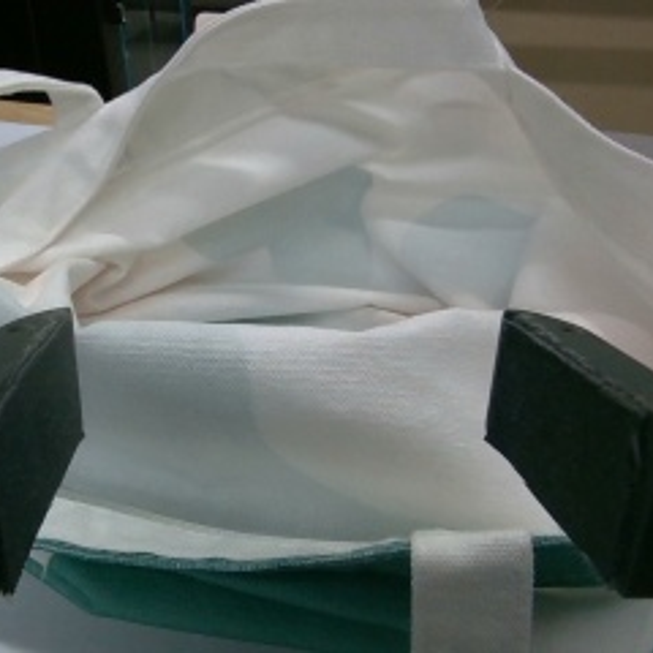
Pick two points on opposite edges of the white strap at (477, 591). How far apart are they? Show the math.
Physical size ≈ 2.4 cm
Edges: (412, 591), (531, 591)
Size in pixels = 531 − 412 = 119 px
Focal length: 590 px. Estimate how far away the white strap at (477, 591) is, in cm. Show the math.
Distance = focal length × physical size ÷ size in pixels = 590 × 2.4 ÷ 119 = 11.9 cm
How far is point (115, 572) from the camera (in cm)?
16.5
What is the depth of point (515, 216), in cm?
24.3
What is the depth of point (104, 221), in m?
0.24
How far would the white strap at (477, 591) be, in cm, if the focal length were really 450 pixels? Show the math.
Distance = focal length × physical size ÷ size in pixels = 450 × 2.4 ÷ 119 = 9.1 cm
